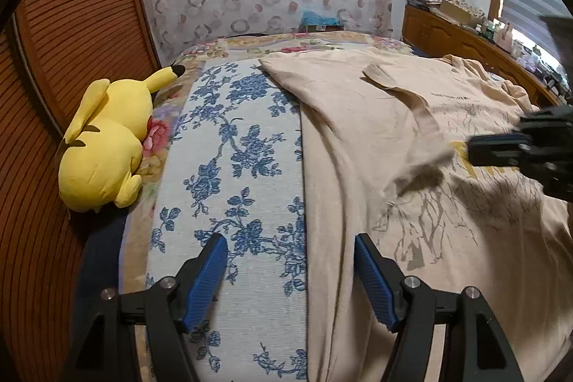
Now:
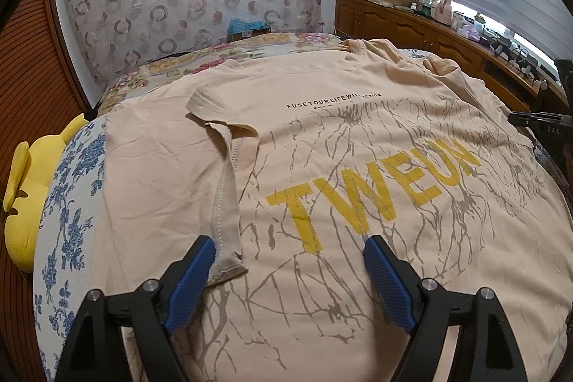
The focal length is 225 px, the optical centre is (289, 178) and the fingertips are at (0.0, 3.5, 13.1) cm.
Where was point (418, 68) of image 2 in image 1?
[501, 89]
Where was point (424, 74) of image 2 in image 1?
[506, 94]
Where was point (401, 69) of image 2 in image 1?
[491, 87]
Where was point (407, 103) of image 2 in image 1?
[498, 112]
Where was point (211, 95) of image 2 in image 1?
[384, 70]
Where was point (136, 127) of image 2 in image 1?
[317, 74]
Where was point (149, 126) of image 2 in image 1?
[330, 77]
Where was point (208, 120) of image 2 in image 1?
[389, 86]
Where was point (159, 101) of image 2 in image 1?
[324, 61]
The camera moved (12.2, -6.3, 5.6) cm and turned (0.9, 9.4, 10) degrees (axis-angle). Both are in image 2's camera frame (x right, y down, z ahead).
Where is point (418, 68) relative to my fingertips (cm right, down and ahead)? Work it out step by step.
Same point in image 1: (501, 89)
Lens distortion: too large to triangulate
Depth ≈ 23.2 cm
Right of the camera ≈ 16.7 cm
Down from the camera ≈ -14.3 cm
From the fingertips = (right, down, depth) - fingertips = (16.7, -14.3, 23.2) - (0.0, 3.5, 13.1) = (16.7, -17.8, 10.1) cm
Is that point where the fingertips would close? no
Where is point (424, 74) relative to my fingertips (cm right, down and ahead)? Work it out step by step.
Same point in image 1: (506, 94)
Lens distortion: too large to triangulate
Depth ≈ 22.0 cm
Right of the camera ≈ 16.7 cm
Down from the camera ≈ -12.9 cm
From the fingertips = (right, down, depth) - fingertips = (16.7, -12.9, 22.0) - (0.0, 3.5, 13.1) = (16.7, -16.4, 8.9) cm
Is that point where the fingertips would close? no
